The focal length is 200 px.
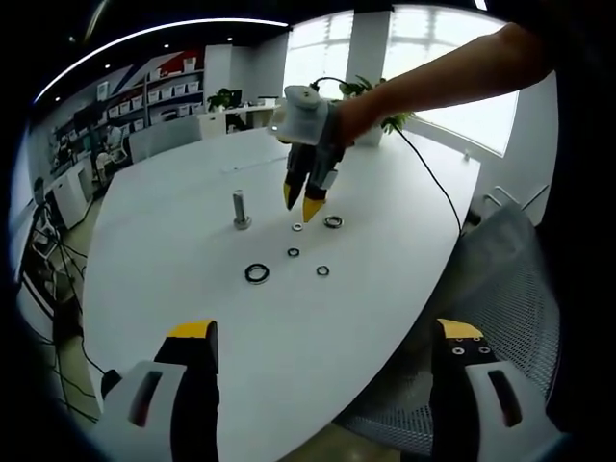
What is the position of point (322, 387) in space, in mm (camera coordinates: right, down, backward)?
(3, 150, -162)

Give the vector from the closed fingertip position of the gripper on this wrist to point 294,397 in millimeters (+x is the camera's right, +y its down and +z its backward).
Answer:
(-29, 97, -36)

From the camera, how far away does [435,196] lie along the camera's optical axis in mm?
533

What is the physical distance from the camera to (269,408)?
0.452ft

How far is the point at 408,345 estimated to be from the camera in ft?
0.677

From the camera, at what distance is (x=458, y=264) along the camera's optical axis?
0.316 meters

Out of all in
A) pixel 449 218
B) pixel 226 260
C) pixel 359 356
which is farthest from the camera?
pixel 449 218

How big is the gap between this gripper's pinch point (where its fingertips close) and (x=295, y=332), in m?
0.109

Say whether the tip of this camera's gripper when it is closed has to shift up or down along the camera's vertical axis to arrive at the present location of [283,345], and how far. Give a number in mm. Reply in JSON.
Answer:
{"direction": "down", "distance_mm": 59}

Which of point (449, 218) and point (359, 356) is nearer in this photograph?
point (359, 356)

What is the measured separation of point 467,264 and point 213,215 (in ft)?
1.611

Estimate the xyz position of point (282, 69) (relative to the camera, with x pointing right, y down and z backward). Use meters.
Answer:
(-0.787, -3.478, -3.180)

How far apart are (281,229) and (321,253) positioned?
8.7 centimetres

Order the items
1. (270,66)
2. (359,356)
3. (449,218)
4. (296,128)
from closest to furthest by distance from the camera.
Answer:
(359,356)
(296,128)
(449,218)
(270,66)

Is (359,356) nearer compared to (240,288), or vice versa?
(359,356)

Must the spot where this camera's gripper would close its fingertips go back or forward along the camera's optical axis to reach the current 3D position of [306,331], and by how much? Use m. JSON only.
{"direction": "forward", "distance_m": 0.095}

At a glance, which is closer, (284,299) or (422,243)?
(284,299)

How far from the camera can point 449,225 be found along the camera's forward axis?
1.357 ft

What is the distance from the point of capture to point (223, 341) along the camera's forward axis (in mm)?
187

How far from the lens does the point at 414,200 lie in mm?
490

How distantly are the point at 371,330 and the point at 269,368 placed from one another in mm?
122

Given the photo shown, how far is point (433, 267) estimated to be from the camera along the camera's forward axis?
1.003 ft

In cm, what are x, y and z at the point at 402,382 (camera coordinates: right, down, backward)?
(8.9, 15.8, -16.5)

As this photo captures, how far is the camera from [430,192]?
0.552 metres

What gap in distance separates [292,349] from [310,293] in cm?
8.0

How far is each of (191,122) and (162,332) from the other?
116.7 cm

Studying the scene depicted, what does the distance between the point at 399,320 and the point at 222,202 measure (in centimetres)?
40.0
